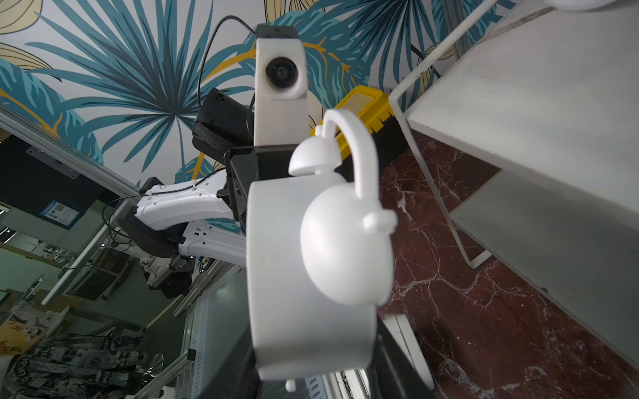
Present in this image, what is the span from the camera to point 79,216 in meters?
0.688

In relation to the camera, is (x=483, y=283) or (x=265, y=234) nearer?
(x=265, y=234)

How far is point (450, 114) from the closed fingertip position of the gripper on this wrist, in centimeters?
17.1

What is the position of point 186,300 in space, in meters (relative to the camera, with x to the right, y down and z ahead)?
(-0.503, 0.384, 0.886)

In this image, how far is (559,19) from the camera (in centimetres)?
15.8

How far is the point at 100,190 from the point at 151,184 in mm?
503

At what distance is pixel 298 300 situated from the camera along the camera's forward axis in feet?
0.241

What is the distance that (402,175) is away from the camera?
0.611 m

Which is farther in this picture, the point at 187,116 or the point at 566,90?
the point at 187,116

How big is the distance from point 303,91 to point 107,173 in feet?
2.310

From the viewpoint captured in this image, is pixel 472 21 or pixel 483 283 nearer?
pixel 472 21

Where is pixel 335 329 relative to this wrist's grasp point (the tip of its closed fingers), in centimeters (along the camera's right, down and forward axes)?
(0.7, -0.9, -2.0)

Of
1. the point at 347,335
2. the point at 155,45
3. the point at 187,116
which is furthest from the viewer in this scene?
the point at 187,116

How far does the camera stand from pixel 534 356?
302 mm

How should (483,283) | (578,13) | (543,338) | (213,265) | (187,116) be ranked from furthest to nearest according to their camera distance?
(213,265)
(187,116)
(483,283)
(543,338)
(578,13)

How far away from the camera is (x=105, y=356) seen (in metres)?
1.840

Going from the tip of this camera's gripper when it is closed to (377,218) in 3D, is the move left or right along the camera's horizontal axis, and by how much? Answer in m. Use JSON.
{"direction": "right", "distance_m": 0.019}

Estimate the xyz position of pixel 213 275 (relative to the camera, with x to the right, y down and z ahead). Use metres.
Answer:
(-0.402, 0.296, 0.899)

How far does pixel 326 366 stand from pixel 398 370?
0.085 feet

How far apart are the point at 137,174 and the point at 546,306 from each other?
0.908 metres

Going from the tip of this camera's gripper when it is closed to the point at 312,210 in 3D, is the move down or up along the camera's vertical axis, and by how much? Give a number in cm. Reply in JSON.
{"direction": "up", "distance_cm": 4.6}

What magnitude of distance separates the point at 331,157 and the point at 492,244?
0.262 m

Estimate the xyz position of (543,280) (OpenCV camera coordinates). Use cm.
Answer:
(22.4, 7.6, 21.8)

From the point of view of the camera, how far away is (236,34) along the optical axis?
540 mm

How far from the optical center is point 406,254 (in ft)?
1.589

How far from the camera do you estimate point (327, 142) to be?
0.104 metres
